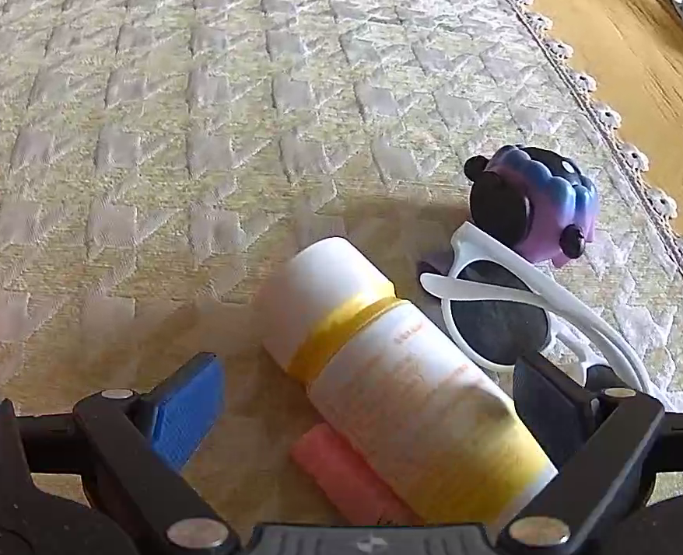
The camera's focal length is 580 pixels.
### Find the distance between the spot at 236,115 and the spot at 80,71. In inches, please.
3.7 inches

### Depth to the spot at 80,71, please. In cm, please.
27.4 centimetres

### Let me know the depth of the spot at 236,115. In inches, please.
10.6 inches

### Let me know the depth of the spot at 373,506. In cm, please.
16.5 centimetres

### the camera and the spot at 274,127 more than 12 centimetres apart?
yes

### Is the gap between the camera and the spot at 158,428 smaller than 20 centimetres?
yes

